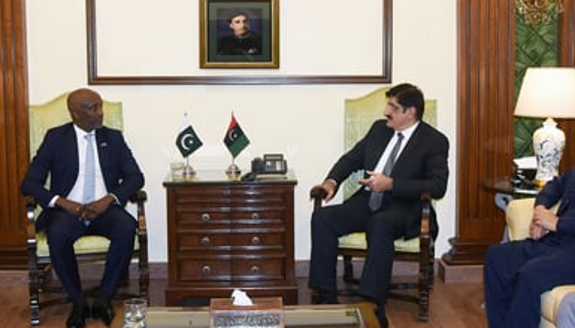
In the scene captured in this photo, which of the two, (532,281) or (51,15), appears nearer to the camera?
(532,281)

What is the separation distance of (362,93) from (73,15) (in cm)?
202

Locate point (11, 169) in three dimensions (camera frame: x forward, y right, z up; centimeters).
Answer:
(643, -188, -4)

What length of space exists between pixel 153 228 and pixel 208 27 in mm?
1448

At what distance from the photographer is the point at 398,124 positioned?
584cm

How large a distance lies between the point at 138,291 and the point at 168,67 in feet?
4.95

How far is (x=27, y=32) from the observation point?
638 centimetres

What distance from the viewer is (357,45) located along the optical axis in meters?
6.47

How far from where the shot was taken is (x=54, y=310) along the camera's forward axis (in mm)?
5871

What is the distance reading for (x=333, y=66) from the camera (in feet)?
21.3

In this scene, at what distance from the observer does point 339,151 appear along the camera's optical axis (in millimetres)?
6563

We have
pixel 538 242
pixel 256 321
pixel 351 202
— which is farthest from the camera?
pixel 351 202

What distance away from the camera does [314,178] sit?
6.61m

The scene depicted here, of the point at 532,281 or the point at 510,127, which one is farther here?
the point at 510,127

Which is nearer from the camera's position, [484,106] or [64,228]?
[64,228]

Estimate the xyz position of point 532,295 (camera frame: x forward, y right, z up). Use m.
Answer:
(4.59, 1.14, -0.62)

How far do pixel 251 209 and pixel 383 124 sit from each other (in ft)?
3.18

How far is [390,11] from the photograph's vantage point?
6.43 metres

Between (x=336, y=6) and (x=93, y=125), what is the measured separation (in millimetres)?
1848

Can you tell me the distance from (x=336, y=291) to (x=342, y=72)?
158 centimetres

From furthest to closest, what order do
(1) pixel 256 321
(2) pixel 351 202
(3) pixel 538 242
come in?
(2) pixel 351 202
(3) pixel 538 242
(1) pixel 256 321

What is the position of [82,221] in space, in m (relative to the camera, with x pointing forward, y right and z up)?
(5.62, -1.21, -0.34)

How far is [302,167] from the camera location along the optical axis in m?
6.59
